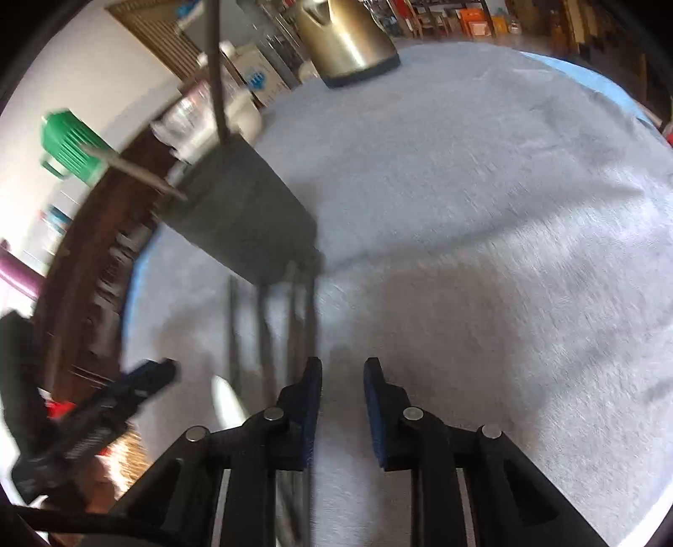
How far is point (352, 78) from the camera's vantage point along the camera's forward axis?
1.068 ft

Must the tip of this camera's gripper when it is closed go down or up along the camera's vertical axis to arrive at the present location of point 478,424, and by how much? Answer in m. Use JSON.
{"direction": "down", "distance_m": 0.023}

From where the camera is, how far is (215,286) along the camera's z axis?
232 mm

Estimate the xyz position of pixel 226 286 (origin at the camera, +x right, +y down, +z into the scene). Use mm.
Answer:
(-105, -10, 223)

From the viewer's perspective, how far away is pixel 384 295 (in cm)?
14.9

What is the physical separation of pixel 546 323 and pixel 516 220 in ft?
0.217

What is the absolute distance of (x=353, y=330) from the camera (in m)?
0.148

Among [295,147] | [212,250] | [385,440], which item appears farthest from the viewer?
[295,147]

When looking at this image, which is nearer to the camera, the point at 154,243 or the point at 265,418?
the point at 265,418

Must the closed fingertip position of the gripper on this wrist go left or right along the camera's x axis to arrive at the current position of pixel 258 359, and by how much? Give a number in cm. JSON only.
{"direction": "left", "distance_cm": 5.8}

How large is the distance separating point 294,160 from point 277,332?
21.3 cm

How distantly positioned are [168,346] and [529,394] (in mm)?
312

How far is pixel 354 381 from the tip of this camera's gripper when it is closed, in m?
0.013

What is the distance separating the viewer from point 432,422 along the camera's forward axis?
0.069 meters

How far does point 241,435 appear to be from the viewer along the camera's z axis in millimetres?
65

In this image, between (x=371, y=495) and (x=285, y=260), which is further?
(x=285, y=260)

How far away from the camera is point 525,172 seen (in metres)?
0.136

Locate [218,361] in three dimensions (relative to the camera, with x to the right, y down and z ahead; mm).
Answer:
(-99, 52, 189)

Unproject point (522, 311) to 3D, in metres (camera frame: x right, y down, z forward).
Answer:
(0.093, 0.008, 0.109)

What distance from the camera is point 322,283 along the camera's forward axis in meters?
0.172

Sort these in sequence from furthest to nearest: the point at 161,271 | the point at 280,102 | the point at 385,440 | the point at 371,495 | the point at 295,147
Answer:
the point at 280,102 > the point at 161,271 > the point at 295,147 > the point at 371,495 > the point at 385,440

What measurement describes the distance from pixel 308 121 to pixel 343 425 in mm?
387

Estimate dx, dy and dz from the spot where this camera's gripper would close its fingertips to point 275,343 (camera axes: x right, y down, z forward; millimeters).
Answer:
(-45, -5, 40)

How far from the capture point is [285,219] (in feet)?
0.534

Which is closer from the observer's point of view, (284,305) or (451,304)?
(451,304)

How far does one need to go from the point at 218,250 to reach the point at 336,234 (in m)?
0.085

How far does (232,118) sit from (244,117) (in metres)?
0.028
